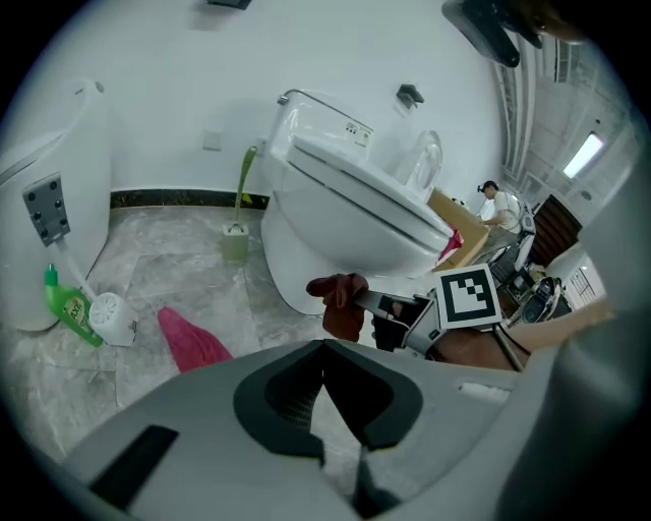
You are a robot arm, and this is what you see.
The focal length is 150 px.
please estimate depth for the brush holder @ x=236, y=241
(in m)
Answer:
about 0.502 m
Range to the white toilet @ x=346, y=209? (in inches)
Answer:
about 7.9 in
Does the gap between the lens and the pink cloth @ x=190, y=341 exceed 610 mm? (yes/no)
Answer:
no
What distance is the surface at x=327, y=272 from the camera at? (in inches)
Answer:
about 14.5 in
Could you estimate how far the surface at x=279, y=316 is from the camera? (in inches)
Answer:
about 17.8 in
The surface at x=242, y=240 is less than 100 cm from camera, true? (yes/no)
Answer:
yes
